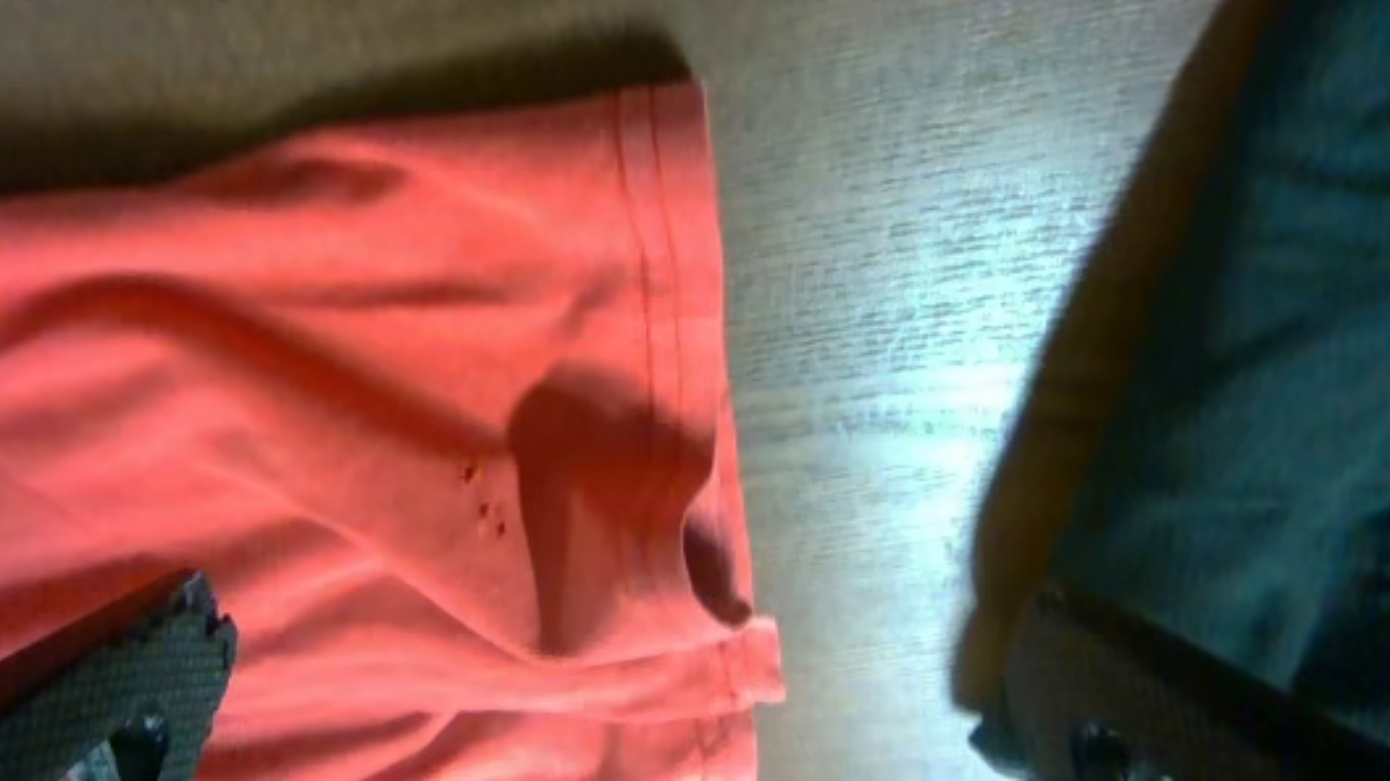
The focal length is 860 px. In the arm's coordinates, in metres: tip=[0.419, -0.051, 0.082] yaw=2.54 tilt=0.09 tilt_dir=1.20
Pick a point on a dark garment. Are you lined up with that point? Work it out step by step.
Dark garment: at (1270, 506)
Spot straight below the gripper: (611, 279)
Error right in the picture ≈ 0.126 m
Error up in the picture ≈ -0.035 m
Picture right, in the arm's axes = (cos(yaw), sin(yaw)) = (cos(2.54), sin(2.54)) = (-0.824, 0.566)
Picture up, in the arm's axes = (-sin(yaw), cos(yaw)) = (-0.566, -0.824)
Move = error right · picture right + error up · picture up = 0.126 · (-0.824, 0.566) + (-0.035) · (-0.566, -0.824) = (-0.084, 0.100) m
New position = tip + move = (0.419, -0.051) + (-0.084, 0.100) = (0.335, 0.049) m
Length of the move = √((-0.084)² + 0.100²) = 0.131 m
Lined up (within 0.02 m)? 0.131 ≥ 0.02, so no
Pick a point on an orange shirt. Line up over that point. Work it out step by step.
Orange shirt: at (324, 372)
Spot straight below the gripper: (611, 279)
Error right in the picture ≈ -0.058 m
Error up in the picture ≈ -0.020 m
Picture right, in the arm's axes = (cos(yaw), sin(yaw)) = (cos(2.54), sin(2.54)) = (-0.824, 0.566)
Picture up, in the arm's axes = (-sin(yaw), cos(yaw)) = (-0.566, -0.824)
Move = error right · picture right + error up · picture up = -0.058 · (-0.824, 0.566) + (-0.020) · (-0.566, -0.824) = (0.059, -0.016) m
New position = tip + move = (0.419, -0.051) + (0.059, -0.016) = (0.478, -0.067) m
Length of the move = √(0.059² + (-0.016)²) = 0.061 m
Lined up before moving (within 0.02 m)? 0.061 ≥ 0.02, so no
